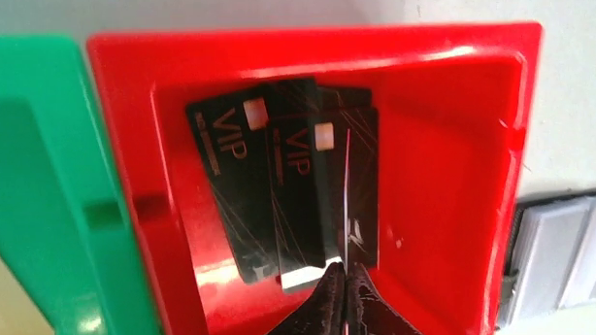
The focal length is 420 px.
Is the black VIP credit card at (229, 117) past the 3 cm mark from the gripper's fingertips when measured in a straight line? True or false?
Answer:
True
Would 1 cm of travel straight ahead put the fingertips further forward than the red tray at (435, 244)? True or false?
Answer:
False
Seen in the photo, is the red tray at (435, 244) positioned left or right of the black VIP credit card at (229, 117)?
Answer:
Right
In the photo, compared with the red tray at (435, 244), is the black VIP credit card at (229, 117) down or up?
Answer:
Up
